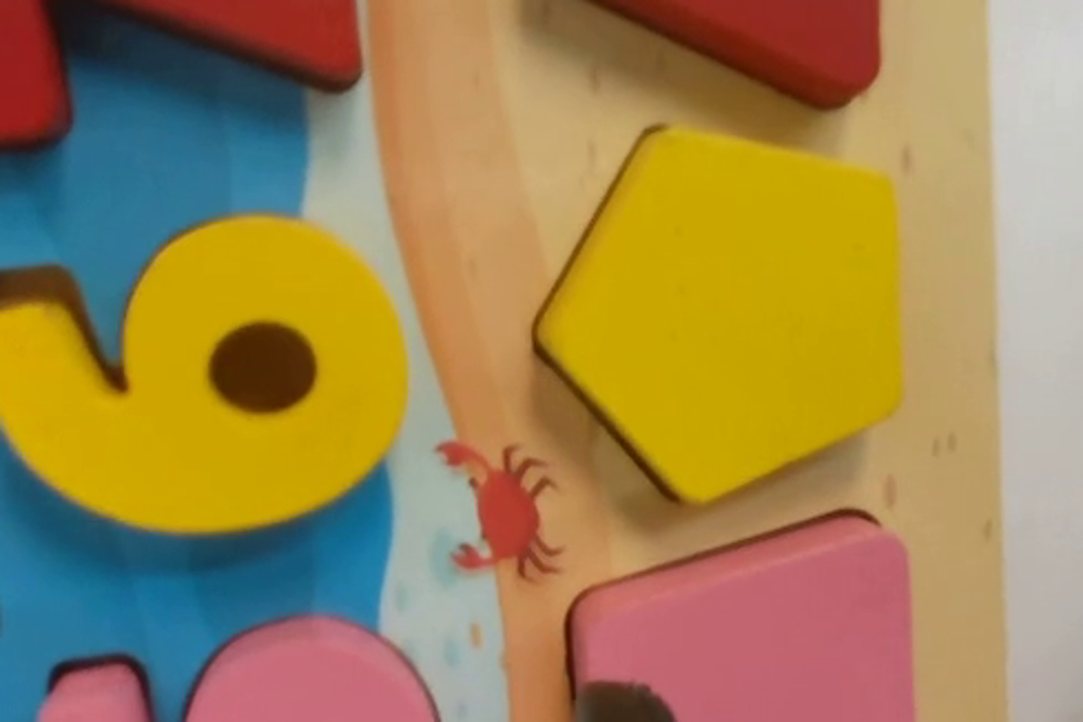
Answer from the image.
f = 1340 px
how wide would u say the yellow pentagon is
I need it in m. 0.034 meters
